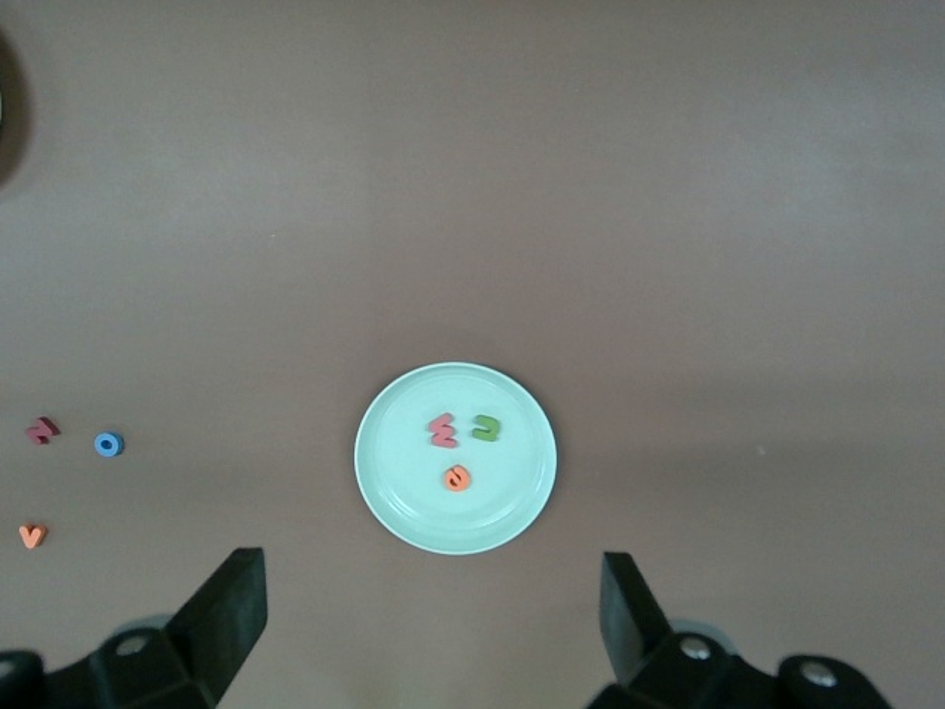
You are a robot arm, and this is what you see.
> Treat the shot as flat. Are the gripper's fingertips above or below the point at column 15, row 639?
Above
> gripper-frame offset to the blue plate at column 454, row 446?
0.8 centimetres to the left, then 7.9 centimetres down, then 40.9 centimetres forward
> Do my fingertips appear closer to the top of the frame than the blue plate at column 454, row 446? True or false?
False
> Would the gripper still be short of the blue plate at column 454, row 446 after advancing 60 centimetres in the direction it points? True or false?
False
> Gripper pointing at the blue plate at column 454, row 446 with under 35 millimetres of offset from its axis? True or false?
False
